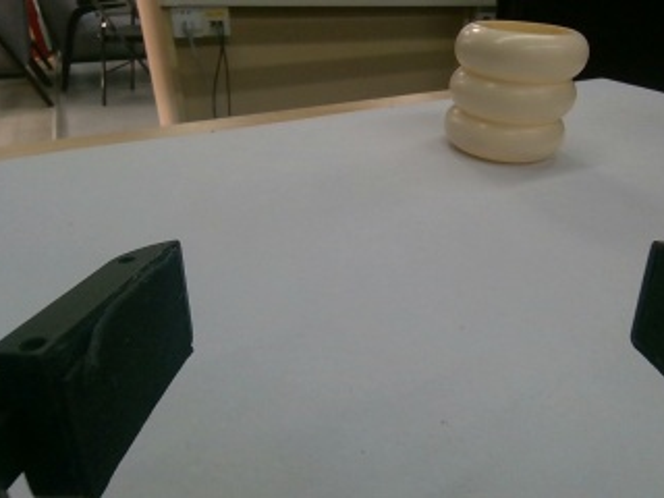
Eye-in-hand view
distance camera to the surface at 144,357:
0.077 m.
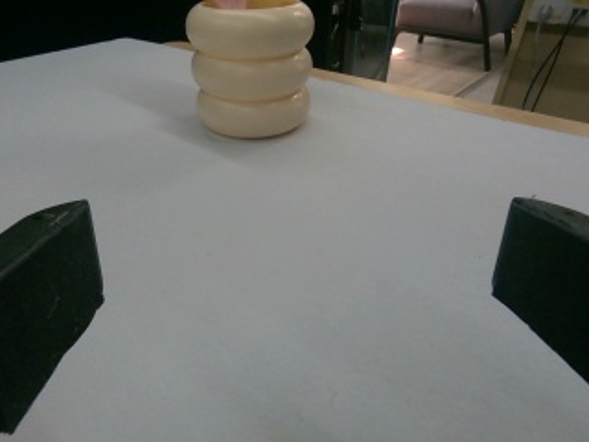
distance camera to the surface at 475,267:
0.215 m.
